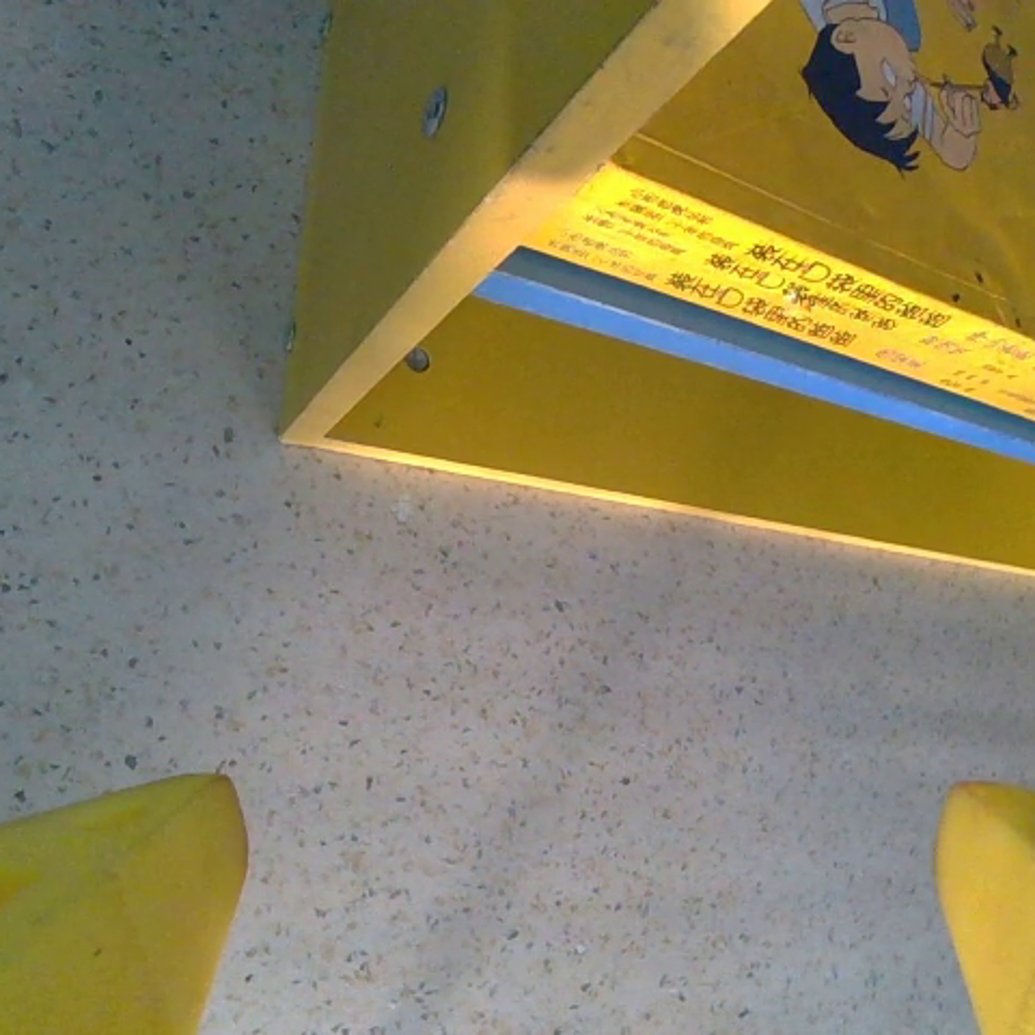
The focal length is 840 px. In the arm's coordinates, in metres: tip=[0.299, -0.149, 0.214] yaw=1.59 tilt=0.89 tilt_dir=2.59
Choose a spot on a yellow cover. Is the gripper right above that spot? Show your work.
Yellow cover: pixel (923, 188)
Spot straight below the gripper: (227, 757)
Gap right in the picture ≈ 0.098 m
Gap up in the picture ≈ 0.126 m
Picture right, in the arm's axes = (cos(yaw), sin(yaw)) = (cos(1.59), sin(1.59)) = (-0.019, 1.000)
Picture up, in the arm's axes = (-sin(yaw), cos(yaw)) = (-1.000, -0.019)
Move = gap right × picture right + gap up × picture up = 0.098 × (-0.019, 1.000) + 0.126 × (-1.000, -0.019) = (-0.128, 0.096) m
Target = tip + move = (0.299, -0.149) + (-0.128, 0.096) = (0.171, -0.053) m
Distance to move = √((-0.128)² + 0.096²) = 0.160 m
Lined up (within 0.02 m)? 0.160 ≥ 0.02, so no
